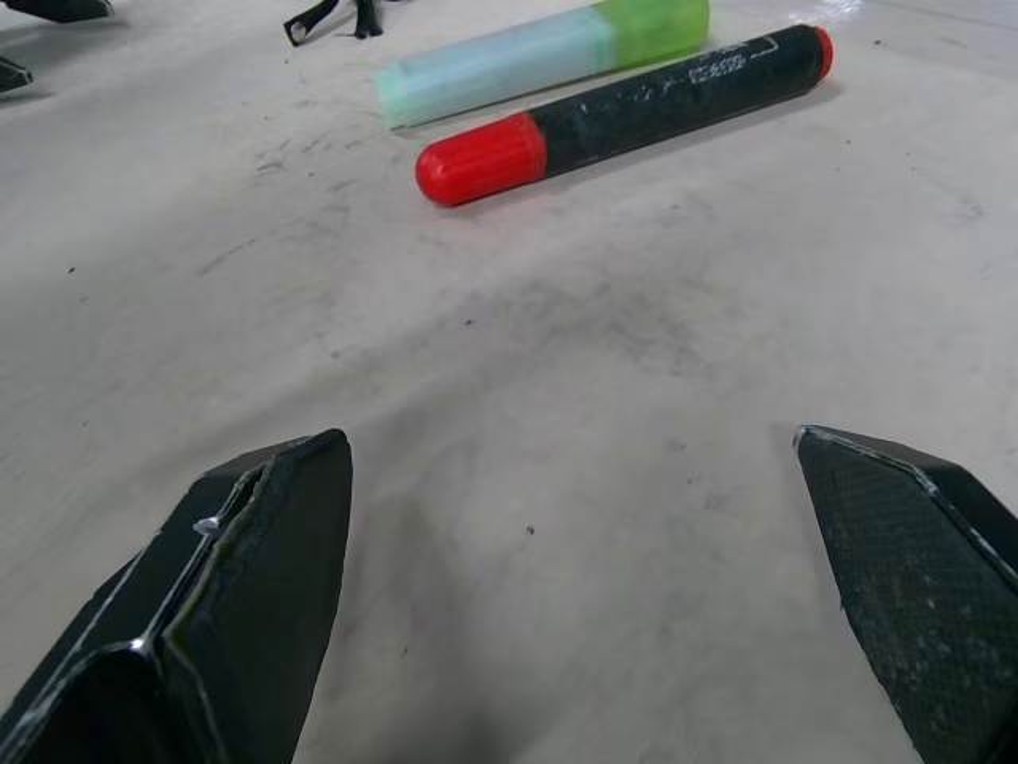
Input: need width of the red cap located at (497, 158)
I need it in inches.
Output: 0.6in
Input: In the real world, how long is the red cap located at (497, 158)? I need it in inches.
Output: 1.3in
